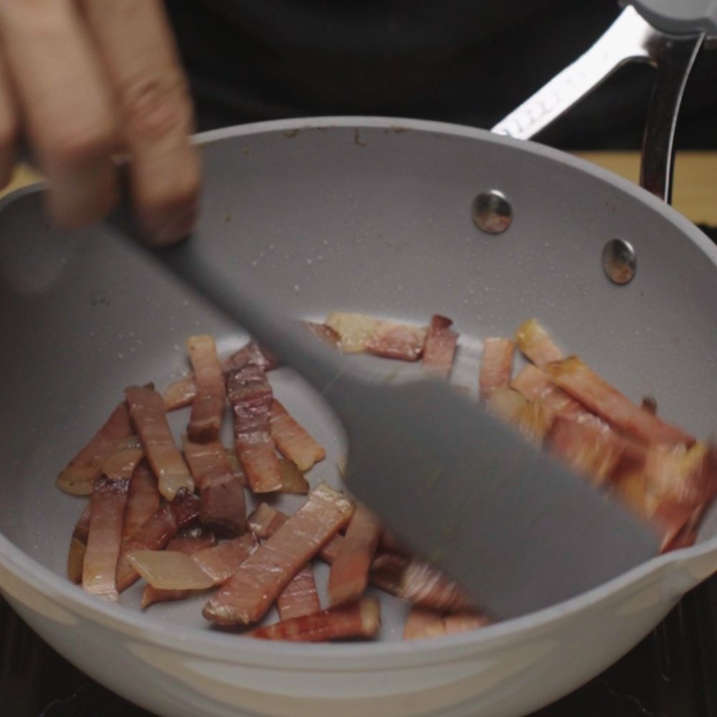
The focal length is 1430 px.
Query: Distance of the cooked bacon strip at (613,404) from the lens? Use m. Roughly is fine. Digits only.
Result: 0.46
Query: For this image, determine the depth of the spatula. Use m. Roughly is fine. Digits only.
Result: 0.39
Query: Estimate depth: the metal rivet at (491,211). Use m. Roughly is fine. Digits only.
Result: 0.50
